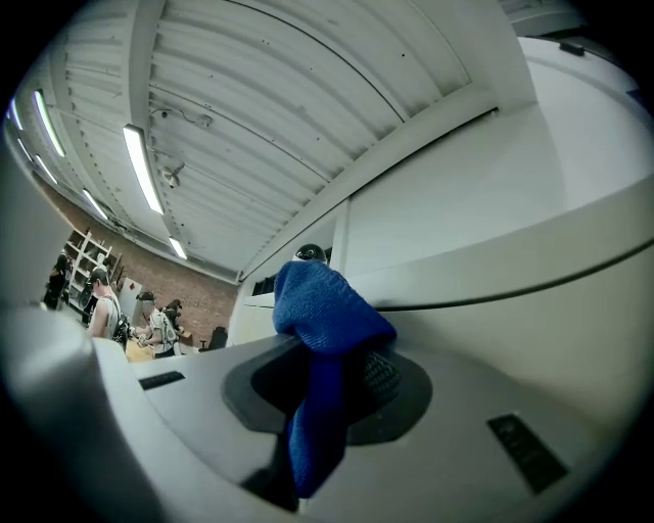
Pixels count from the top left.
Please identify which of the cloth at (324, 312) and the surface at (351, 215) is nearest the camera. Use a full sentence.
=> Of the cloth at (324, 312) and the surface at (351, 215), the camera is closer to the cloth at (324, 312).
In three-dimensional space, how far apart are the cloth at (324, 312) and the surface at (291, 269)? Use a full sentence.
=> The surface at (291, 269) lies at a distance from the cloth at (324, 312) of about 0.041 meters.
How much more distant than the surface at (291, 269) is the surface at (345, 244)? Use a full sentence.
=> The difference in camera distance, the surface at (345, 244) minus the surface at (291, 269), is 0.856 meters.
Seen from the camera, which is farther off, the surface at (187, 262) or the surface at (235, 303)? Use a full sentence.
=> Ranking the surface at (187, 262) and the surface at (235, 303) by depth, the farther comes out as the surface at (235, 303).
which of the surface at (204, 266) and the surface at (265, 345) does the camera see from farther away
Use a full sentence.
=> Of the two, the surface at (204, 266) and the surface at (265, 345), the farther is the surface at (204, 266).
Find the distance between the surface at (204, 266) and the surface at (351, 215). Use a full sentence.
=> From the surface at (204, 266) to the surface at (351, 215) it is 4.913 meters.
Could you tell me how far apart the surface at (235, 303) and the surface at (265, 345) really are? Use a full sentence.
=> In the real scene, the surface at (235, 303) and the surface at (265, 345) are separated by 5.548 meters, point to point.
